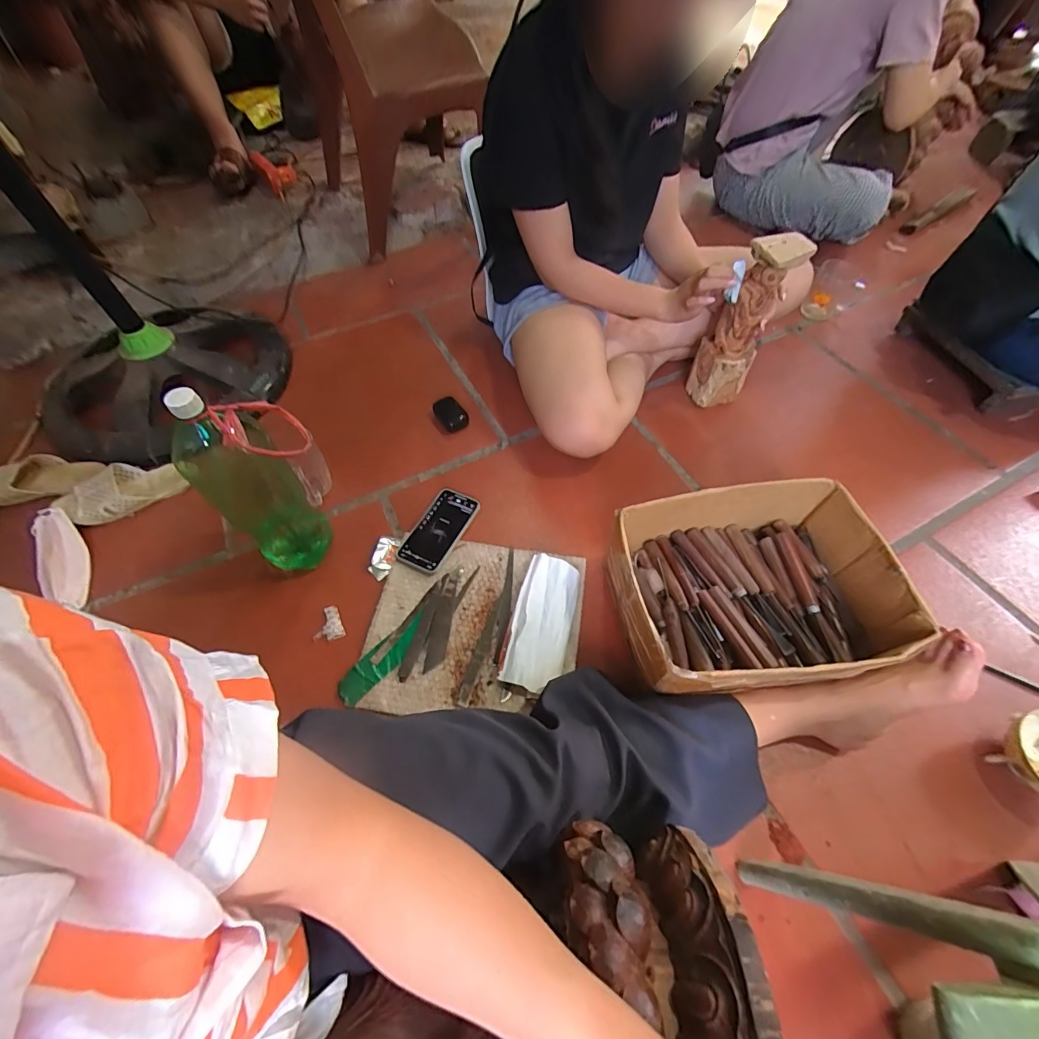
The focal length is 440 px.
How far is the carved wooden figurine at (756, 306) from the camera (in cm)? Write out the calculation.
Edges: (792, 232), (698, 407)
True size parallel to the image plane ≈ 35.8 cm
Apparent size = √((792 − 698)² + (407 − 232)²) = 199 px
Depth = focal length × true size / apparent size = 440 × 35.8 / 199 = 79.2 cm
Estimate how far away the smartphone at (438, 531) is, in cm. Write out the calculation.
Edges: (464, 494), (411, 568)
True size parallel to the image plane ≈ 15.5 cm
Apparent size = √((464 − 411)² + (568 − 494)²) = 91 px
Depth = focal length × true size / apparent size = 440 × 15.5 / 91 = 74.9 cm
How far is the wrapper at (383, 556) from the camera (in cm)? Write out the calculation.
Edges: (391, 537), (375, 579)
True size parallel to the image plane ≈ 7.5 cm
Apparent size = √((391 − 375)² + (579 − 537)²) = 45 px
Depth = focal length × true size / apparent size = 440 × 7.5 / 45 = 73.3 cm
